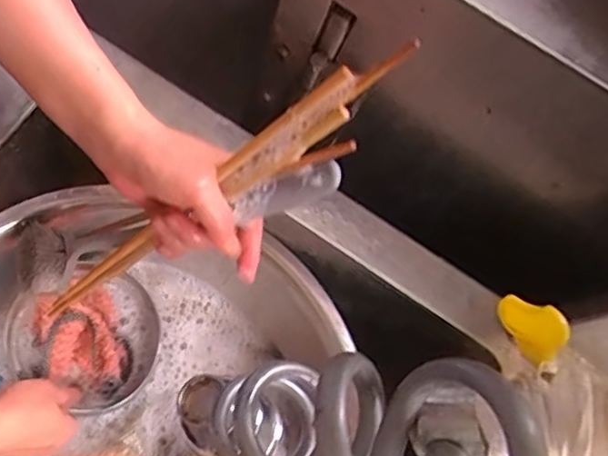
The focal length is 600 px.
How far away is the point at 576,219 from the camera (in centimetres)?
47.6

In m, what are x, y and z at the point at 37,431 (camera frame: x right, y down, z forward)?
(-0.207, 0.159, 0.427)

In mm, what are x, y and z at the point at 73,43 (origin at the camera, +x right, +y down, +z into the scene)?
(-143, -115, 358)

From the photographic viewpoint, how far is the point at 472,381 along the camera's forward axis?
0.175 metres

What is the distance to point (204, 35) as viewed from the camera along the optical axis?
145.2 centimetres

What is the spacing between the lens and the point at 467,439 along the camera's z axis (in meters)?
0.197

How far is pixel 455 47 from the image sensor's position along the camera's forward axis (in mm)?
406

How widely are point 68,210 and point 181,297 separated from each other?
0.148 metres

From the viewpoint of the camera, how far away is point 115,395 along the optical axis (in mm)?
511

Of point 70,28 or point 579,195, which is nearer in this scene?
point 70,28

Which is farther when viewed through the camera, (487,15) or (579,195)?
(579,195)

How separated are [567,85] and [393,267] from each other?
0.159 meters

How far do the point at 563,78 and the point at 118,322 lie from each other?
0.382m

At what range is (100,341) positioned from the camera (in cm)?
51.5

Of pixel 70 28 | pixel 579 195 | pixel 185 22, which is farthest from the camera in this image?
pixel 185 22

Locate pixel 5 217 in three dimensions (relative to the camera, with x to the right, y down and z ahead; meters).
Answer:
(-0.251, -0.011, 0.467)

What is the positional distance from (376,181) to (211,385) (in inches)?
11.69

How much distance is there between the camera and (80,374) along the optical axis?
20.13 inches

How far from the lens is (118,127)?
1.184 feet

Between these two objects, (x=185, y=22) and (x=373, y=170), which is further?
(x=185, y=22)

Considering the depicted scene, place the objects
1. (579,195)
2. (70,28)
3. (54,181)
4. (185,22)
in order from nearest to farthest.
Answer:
(70,28) < (579,195) < (54,181) < (185,22)

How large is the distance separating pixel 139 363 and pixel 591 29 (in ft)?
1.328

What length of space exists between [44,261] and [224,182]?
0.543ft
